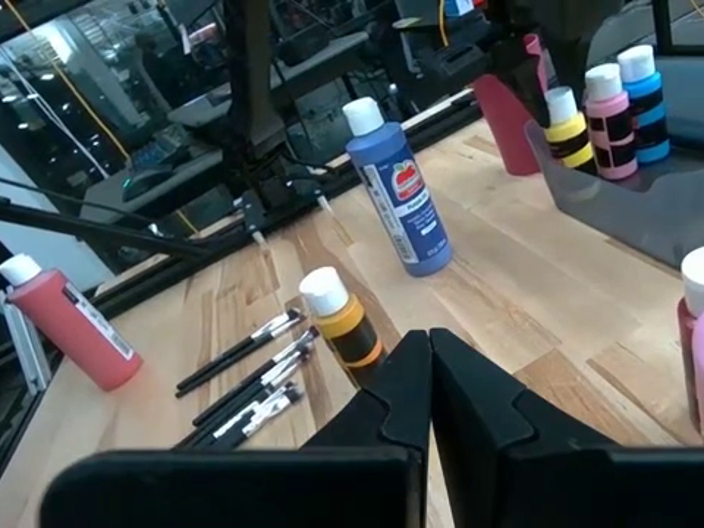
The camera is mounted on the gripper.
Operator: Give me the depth of the spot at column 624, row 236.
(a) 227 mm (b) 146 mm (c) 354 mm
Robot: c
Operator: Find the depth of the yellow bottle seen at column 566, row 129.
(a) 555 mm (b) 271 mm (c) 189 mm (d) 388 mm
Robot: d
Operator: Camera-to-spot at column 93, row 153 range?
(a) 1981 mm (b) 3557 mm
Robot: b
